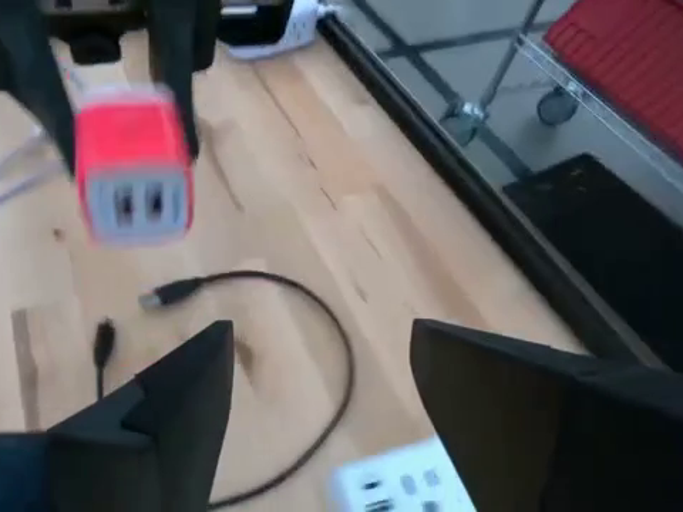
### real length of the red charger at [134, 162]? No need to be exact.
2 inches

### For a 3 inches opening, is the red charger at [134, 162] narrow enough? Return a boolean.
true

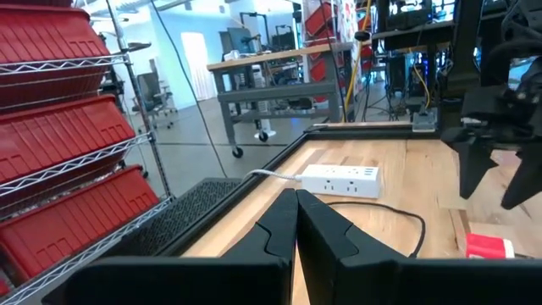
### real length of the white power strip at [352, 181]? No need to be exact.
5 inches

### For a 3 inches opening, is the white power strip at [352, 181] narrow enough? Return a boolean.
true

